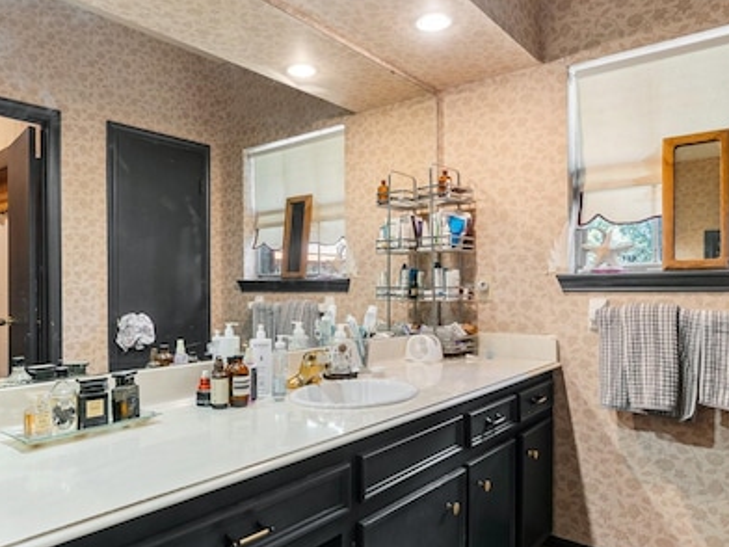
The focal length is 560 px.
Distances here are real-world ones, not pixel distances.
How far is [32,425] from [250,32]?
4.58 ft

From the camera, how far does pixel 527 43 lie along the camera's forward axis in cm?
242

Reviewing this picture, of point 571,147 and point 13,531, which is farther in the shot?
point 571,147

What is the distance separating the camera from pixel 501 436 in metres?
2.02

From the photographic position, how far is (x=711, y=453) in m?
2.17

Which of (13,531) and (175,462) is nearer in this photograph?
(13,531)

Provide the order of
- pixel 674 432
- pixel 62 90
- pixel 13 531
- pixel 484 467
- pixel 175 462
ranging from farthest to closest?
pixel 674 432
pixel 484 467
pixel 62 90
pixel 175 462
pixel 13 531

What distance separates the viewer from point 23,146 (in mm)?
1258

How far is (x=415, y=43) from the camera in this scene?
2307 millimetres

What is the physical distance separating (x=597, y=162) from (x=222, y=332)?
1733mm

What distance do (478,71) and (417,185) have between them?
56 cm

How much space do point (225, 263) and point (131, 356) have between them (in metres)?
0.38

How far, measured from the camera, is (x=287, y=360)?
185cm

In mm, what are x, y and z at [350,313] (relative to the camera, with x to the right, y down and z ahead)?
(-61, 164, 2237)

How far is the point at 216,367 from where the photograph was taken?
1.56 m

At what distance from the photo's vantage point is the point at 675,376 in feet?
6.98

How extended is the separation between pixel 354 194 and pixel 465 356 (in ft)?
3.07

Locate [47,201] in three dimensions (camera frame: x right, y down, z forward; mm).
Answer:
(-752, -168, 1299)

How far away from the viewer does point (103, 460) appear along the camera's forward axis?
1.08 metres

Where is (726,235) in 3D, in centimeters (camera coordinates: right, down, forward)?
(132, -13, 215)

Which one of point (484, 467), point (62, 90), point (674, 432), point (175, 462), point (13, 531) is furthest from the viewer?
point (674, 432)

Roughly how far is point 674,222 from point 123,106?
78.7 inches

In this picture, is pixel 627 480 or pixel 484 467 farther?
pixel 627 480
